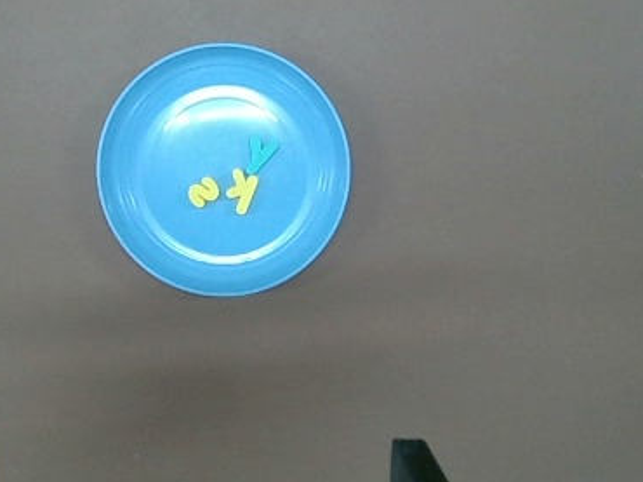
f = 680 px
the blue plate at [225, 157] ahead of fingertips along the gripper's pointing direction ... 385 mm
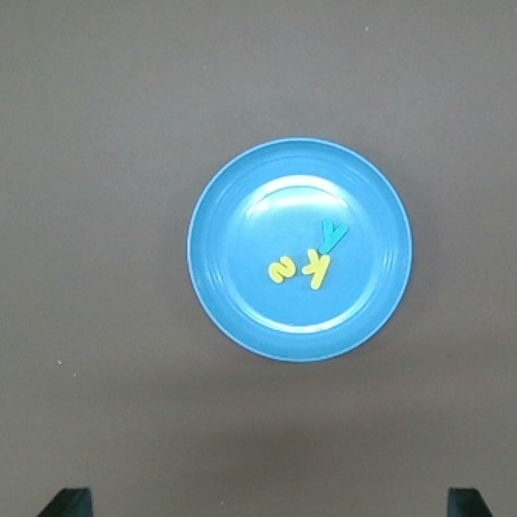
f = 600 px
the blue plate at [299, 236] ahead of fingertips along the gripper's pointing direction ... 388 mm
